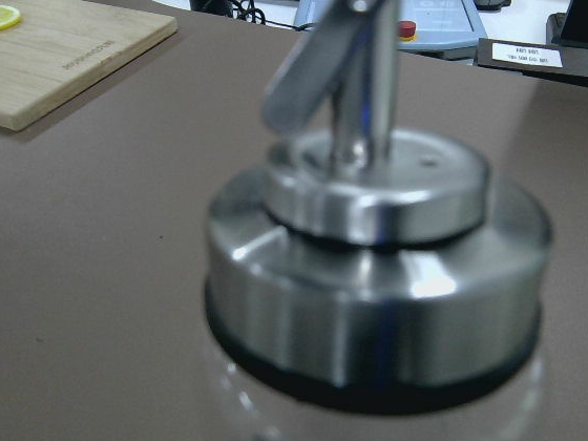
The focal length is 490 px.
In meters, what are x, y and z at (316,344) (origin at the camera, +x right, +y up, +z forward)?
(0.009, -0.048, 0.188)

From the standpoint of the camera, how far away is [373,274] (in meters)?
0.19

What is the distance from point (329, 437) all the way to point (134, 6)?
1.938 feet

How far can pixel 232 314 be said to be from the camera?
20.8 centimetres

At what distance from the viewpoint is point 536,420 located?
0.23 m

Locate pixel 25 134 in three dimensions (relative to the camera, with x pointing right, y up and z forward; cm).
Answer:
(-23.4, 7.5, 42.6)

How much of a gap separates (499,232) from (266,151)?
0.630 ft

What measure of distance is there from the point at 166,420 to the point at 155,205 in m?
0.16

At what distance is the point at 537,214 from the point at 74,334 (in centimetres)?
30.2

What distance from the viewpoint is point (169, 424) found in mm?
237

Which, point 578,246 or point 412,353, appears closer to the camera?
point 412,353

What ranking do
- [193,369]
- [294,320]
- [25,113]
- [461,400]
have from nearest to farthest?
[294,320]
[461,400]
[193,369]
[25,113]

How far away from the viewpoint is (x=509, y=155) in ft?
1.28

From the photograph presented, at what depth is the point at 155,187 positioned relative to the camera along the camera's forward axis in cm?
36.9

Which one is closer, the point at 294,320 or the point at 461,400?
the point at 294,320

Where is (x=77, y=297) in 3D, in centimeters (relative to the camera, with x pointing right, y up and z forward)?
(-13.1, -4.7, 29.5)

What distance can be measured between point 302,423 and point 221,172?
209mm

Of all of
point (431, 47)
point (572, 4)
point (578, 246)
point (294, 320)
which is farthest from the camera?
point (431, 47)

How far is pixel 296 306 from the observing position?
18.4 cm

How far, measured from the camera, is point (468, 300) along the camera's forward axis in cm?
21.5

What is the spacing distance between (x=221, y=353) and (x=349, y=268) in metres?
0.11

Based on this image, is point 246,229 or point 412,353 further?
point 246,229

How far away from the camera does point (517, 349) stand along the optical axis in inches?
10.01
